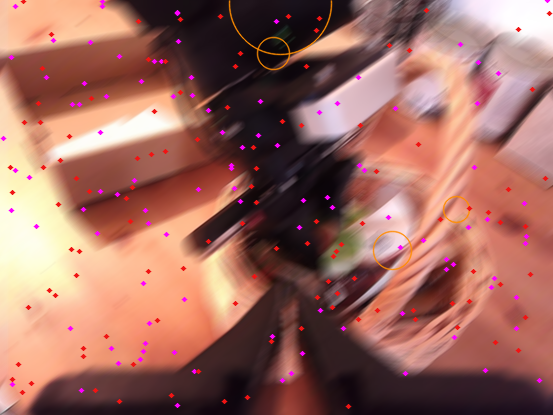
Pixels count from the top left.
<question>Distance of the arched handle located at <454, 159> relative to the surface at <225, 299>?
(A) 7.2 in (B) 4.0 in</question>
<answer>(A)</answer>
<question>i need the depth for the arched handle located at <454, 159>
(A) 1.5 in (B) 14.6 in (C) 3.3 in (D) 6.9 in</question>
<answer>(D)</answer>
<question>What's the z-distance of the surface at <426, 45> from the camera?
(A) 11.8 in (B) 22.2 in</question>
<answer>(B)</answer>
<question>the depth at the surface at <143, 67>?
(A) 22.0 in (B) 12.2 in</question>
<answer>(A)</answer>
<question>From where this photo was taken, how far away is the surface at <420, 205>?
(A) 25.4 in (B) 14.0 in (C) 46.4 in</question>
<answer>(B)</answer>
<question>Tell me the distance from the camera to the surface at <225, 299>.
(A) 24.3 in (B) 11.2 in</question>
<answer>(B)</answer>
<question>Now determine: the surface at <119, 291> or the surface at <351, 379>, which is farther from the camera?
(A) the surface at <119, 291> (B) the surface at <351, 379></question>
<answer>(A)</answer>
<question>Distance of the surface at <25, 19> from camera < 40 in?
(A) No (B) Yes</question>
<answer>(B)</answer>
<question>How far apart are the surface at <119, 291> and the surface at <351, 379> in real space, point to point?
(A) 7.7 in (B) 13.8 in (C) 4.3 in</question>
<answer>(B)</answer>
